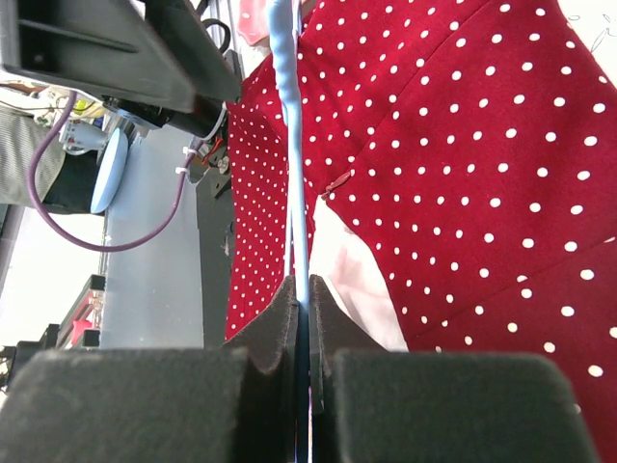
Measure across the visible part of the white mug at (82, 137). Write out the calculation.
Real span ~ 8.5 cm
Edges: (77, 154), (88, 123)
Apparent span = sqrt((88 - 77)**2 + (154 - 123)**2) = 33 px
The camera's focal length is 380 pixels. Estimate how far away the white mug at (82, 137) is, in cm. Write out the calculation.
Distance from the camera = focal length * real span / apparent span = 380 * 8.5 / 33 = 97.9 cm
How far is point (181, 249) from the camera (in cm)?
45.7
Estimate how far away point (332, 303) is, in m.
0.110
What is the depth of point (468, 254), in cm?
13.9
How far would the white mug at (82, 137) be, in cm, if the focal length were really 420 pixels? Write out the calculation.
Distance from the camera = focal length * real span / apparent span = 420 * 8.5 / 33 = 108.2 cm
